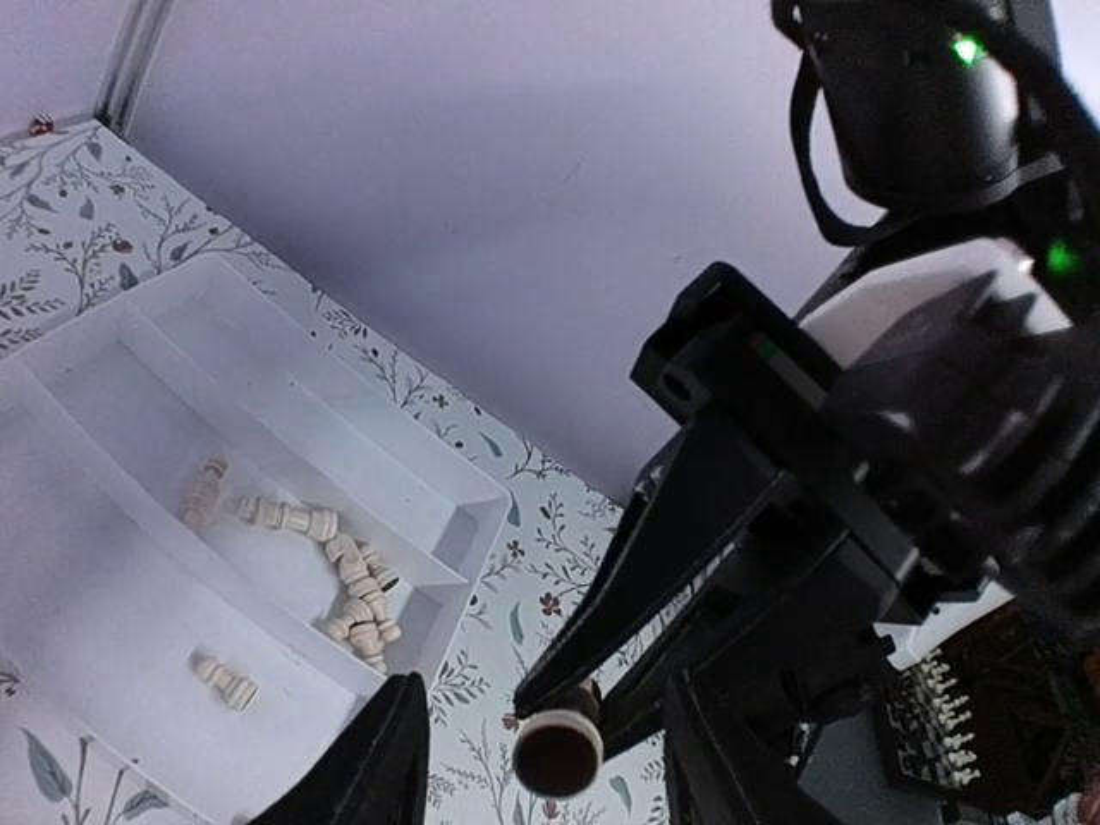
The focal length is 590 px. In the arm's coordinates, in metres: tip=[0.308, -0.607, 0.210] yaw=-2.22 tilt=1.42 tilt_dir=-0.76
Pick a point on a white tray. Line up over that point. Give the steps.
White tray: pixel (184, 370)
Where the gripper would land: (271, 823)
Offset right in the picture ≈ -0.130 m
Offset up in the picture ≈ 0.198 m
Picture right, in the arm's axes = (cos(yaw), sin(yaw)) = (cos(-2.22), sin(-2.22)) = (-0.605, -0.797)
Picture up, in the arm's axes = (-sin(yaw), cos(yaw)) = (0.797, -0.605)
Move = offset right × picture right + offset up × picture up = -0.130 × (-0.605, -0.797) + 0.198 × (0.797, -0.605) = (0.236, -0.016) m
New position = tip + move = (0.308, -0.607) + (0.236, -0.016) = (0.544, -0.623) m
Distance to move = √(0.236² + (-0.016)²) = 0.237 m
Lined up already (within 0.02 m)? 0.237 ≥ 0.02, so no
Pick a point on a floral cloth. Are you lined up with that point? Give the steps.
Floral cloth: pixel (97, 222)
Where the gripper would land: (271, 823)
Offset right in the picture ≈ -0.270 m
Offset up in the picture ≈ 0.295 m
Picture right, in the arm's axes = (cos(yaw), sin(yaw)) = (cos(-2.22), sin(-2.22)) = (-0.605, -0.797)
Picture up, in the arm's axes = (-sin(yaw), cos(yaw)) = (0.797, -0.605)
Move = offset right × picture right + offset up × picture up = -0.270 × (-0.605, -0.797) + 0.295 × (0.797, -0.605) = (0.398, 0.037) m
New position = tip + move = (0.308, -0.607) + (0.398, 0.037) = (0.706, -0.570) m
Distance to move = √(0.398² + 0.037²) = 0.400 m
Lined up (within 0.02 m)? 0.400 ≥ 0.02, so no
